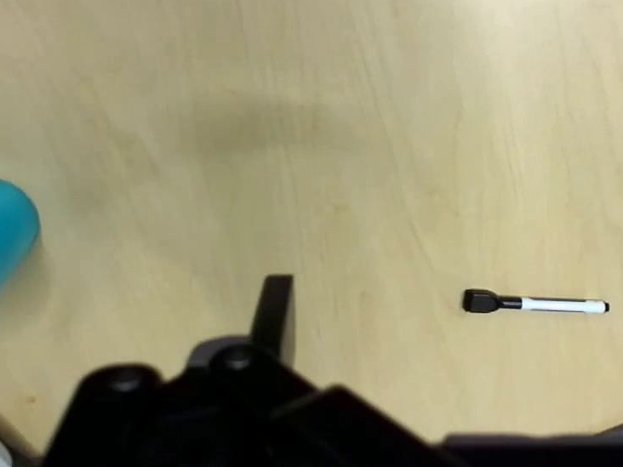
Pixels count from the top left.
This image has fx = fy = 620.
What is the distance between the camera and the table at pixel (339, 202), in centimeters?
48.4 centimeters
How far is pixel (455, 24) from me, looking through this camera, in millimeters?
429 millimeters
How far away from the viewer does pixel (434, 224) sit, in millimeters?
493 millimeters
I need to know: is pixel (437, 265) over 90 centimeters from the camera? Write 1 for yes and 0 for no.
0
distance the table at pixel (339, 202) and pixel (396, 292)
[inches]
3.7 inches
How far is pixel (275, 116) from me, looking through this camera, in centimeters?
45.6 centimeters
